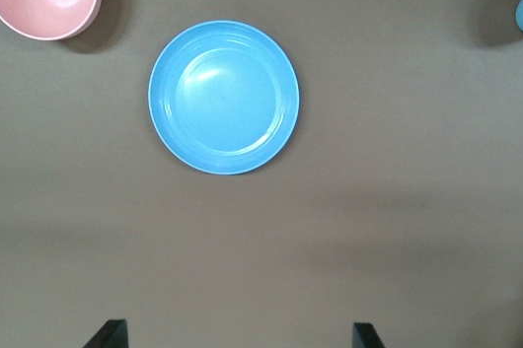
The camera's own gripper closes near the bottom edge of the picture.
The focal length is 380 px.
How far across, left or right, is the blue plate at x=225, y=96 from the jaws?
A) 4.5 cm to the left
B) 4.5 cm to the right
A
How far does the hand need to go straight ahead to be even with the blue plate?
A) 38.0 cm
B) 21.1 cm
A
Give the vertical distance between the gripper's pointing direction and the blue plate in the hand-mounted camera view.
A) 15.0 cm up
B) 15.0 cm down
A
